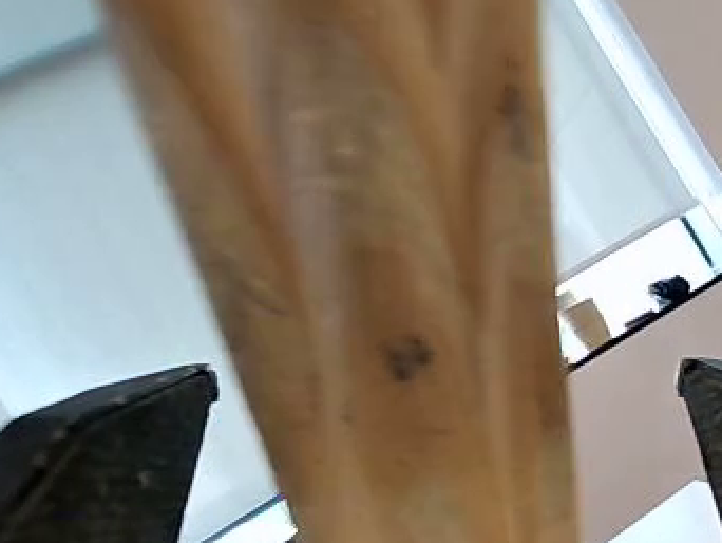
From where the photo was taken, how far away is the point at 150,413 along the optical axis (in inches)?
3.28

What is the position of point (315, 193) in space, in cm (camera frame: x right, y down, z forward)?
(-0.5, -0.8, 7.2)

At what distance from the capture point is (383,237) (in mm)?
72

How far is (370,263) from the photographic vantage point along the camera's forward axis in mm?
73

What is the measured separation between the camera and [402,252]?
73mm

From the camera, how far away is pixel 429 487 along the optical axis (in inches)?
2.94

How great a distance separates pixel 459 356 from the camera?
0.07 m

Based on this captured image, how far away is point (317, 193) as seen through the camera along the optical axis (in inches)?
2.85

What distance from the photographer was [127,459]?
7.7cm

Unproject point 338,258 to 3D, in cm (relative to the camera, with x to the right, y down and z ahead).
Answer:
(-0.2, -0.1, 7.3)

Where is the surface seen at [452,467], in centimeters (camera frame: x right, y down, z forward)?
(1.1, 2.4, 7.4)

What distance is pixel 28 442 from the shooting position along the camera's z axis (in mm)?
71

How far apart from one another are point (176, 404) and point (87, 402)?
0.01m
